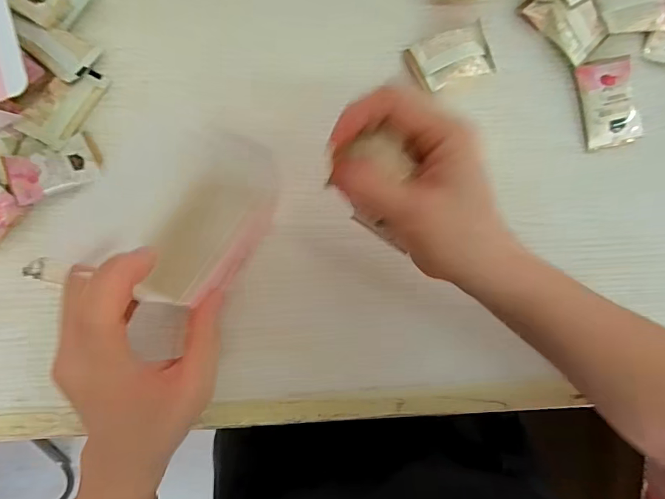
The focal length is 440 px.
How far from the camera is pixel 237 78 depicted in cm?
38.0

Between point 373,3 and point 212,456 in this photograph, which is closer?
point 373,3

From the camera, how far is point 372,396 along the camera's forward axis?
321mm

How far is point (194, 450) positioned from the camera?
48.6cm

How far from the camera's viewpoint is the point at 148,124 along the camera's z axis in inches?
13.95

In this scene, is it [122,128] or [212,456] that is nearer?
[122,128]

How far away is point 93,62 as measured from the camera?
33.2 cm

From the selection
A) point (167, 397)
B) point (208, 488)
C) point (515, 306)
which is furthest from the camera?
point (208, 488)

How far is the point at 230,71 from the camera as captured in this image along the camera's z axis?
378mm

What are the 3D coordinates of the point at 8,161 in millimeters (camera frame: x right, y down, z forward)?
(-227, -60, 306)

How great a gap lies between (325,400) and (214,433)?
0.26 metres

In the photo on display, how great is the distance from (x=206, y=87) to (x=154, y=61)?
42mm

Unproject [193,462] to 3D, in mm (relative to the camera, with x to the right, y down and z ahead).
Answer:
(-164, 252, 479)

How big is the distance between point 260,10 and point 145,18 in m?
0.09

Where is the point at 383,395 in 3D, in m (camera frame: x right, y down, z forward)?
(0.038, 0.113, 0.322)

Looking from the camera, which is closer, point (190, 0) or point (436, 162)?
point (436, 162)

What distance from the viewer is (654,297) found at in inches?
15.04

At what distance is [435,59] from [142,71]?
22.4 centimetres

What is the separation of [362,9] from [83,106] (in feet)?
0.78

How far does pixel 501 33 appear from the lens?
38.5cm

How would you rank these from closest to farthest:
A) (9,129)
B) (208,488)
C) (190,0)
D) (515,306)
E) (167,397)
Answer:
1. (167,397)
2. (515,306)
3. (9,129)
4. (190,0)
5. (208,488)

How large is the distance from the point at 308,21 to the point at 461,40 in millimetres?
129

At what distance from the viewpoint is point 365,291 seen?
1.081 ft
